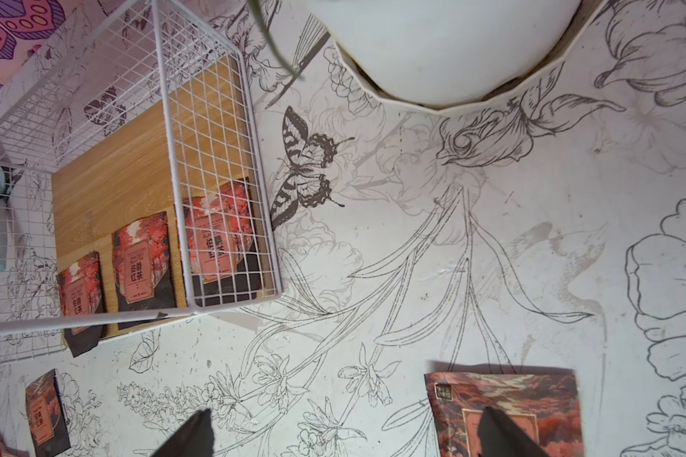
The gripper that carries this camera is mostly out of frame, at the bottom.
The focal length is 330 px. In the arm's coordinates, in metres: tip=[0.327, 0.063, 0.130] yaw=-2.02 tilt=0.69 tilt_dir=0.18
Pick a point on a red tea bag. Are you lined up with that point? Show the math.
Red tea bag: pixel (518, 397)
Where the gripper would land if lowered vertically: (432, 347)
Error right in the image ≈ 0.047 m
Error up in the image ≈ -0.019 m
Image right, in the arm's axes = (cos(yaw), sin(yaw)) = (cos(-2.02), sin(-2.02)) = (-0.434, -0.901)
Image up, in the arm's axes = (-sin(yaw), cos(yaw)) = (0.901, -0.434)
Move = error right × image right + error up × image up = 0.047 × (-0.434, -0.901) + (-0.019) × (0.901, -0.434) = (-0.038, -0.034) m
Target = tip + move = (0.327, 0.063) + (-0.038, -0.034) = (0.289, 0.029) m
Distance to move = √((-0.038)² + (-0.034)²) = 0.051 m
Lined up (within 0.02 m)? 0.051 ≥ 0.02, so no
